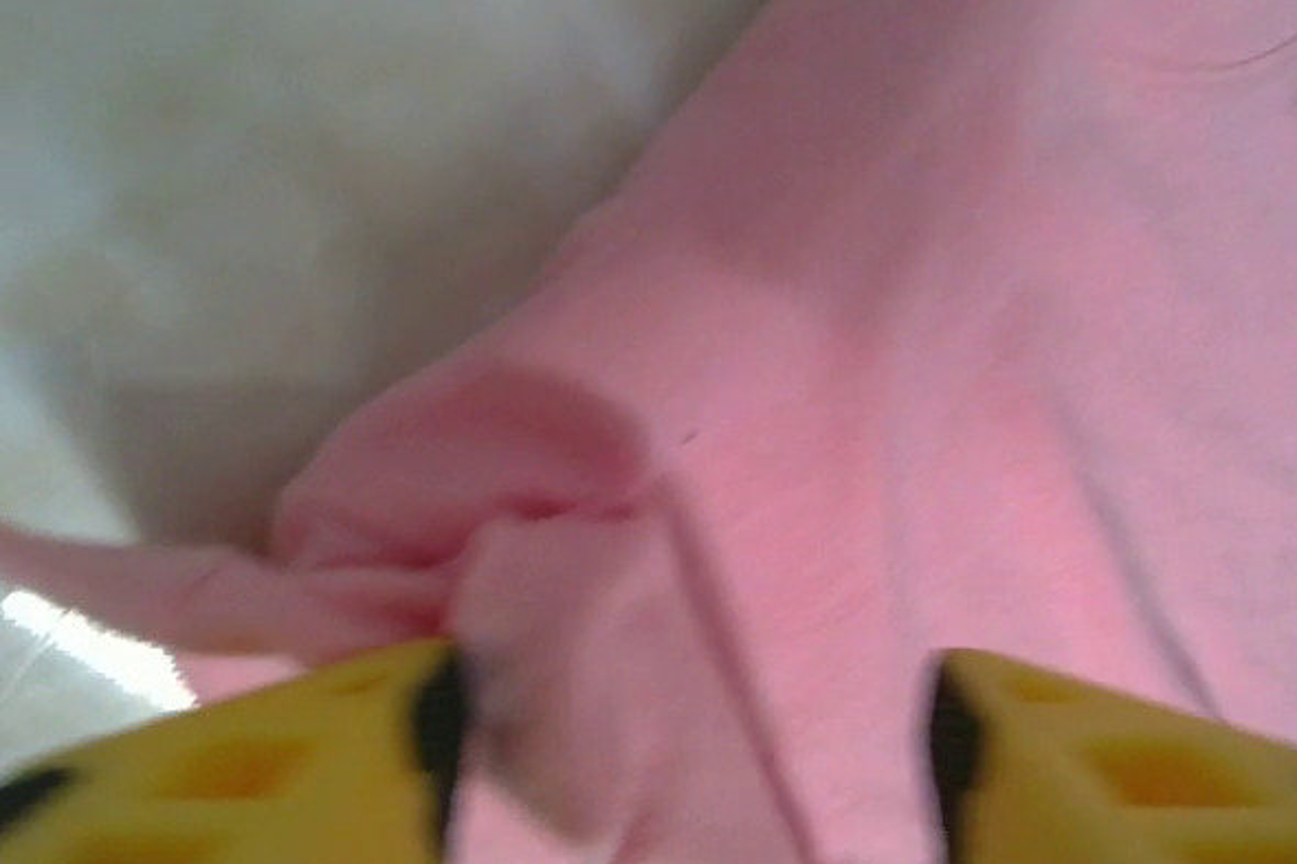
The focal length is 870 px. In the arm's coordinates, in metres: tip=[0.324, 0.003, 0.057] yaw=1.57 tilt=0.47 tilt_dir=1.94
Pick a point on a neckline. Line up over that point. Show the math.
Neckline: pixel (1179, 7)
Where the gripper would land: (607, 570)
Error right in the picture ≈ 0.114 m
Error up in the picture ≈ 0.079 m
Picture right, in the arm's axes = (cos(yaw), sin(yaw)) = (cos(1.57), sin(1.57)) = (0.001, 1.000)
Picture up, in the arm's axes = (-sin(yaw), cos(yaw)) = (-1.000, 0.001)
Move = error right · picture right + error up · picture up = 0.114 · (0.001, 1.000) + 0.079 · (-1.000, 0.001) = (-0.079, 0.114) m
Goal = tip + move = (0.324, 0.003) + (-0.079, 0.114) = (0.245, 0.117) m
Distance to move = √((-0.079)² + 0.114²) = 0.139 m
Lined up to begin with (within 0.02 m)? 0.139 ≥ 0.02, so no
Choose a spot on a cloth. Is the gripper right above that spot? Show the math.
Cloth: pixel (979, 330)
Where the gripper would land: (607, 570)
Error right in the picture ≈ 0.076 m
Error up in the picture ≈ 0.023 m
Picture right, in the arm's axes = (cos(yaw), sin(yaw)) = (cos(1.57), sin(1.57)) = (0.001, 1.000)
Picture up, in the arm's axes = (-sin(yaw), cos(yaw)) = (-1.000, 0.001)
Move = error right · picture right + error up · picture up = 0.076 · (0.001, 1.000) + 0.023 · (-1.000, 0.001) = (-0.023, 0.076) m
Goal = tip + move = (0.324, 0.003) + (-0.023, 0.076) = (0.301, 0.079) m
Distance to move = √((-0.023)² + 0.076²) = 0.079 m
Lined up (within 0.02 m)? 0.079 ≥ 0.02, so no
